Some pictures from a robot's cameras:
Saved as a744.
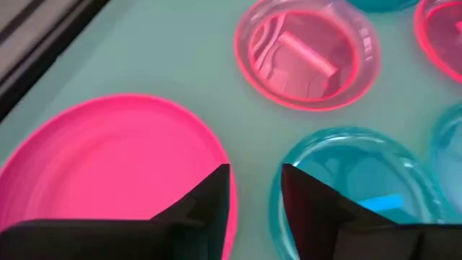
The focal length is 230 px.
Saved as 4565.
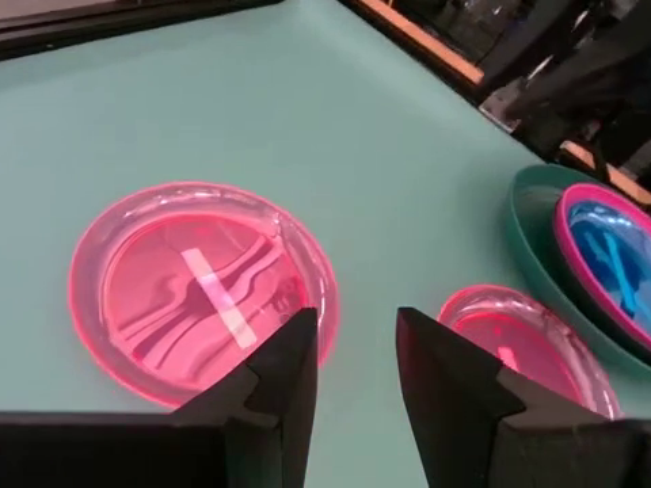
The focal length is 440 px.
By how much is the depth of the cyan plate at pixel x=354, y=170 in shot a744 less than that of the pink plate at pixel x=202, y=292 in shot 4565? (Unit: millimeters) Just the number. 47
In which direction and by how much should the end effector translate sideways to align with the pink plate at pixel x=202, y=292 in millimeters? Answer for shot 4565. left: 77
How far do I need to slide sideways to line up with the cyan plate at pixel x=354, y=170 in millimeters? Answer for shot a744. right: 100
